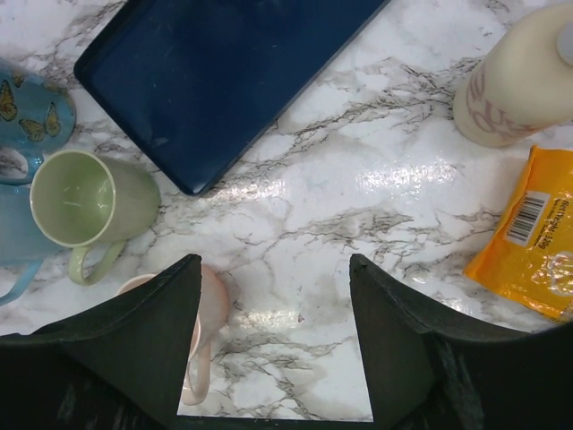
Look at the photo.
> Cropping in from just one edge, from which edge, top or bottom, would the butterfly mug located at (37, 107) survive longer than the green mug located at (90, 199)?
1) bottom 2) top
1
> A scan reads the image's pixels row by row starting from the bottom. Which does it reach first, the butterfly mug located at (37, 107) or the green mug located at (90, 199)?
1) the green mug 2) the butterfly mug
1
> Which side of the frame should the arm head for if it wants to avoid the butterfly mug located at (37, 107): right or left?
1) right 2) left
1
